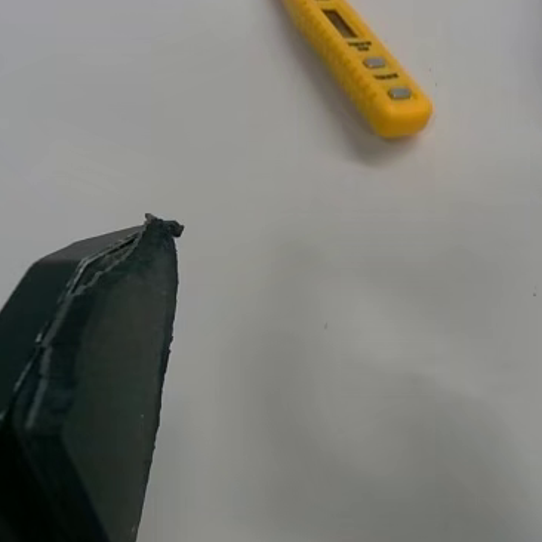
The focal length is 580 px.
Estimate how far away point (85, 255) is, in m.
0.07
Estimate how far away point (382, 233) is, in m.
0.15
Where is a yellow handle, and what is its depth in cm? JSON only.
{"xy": [378, 85], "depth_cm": 17.0}
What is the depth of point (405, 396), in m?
0.13
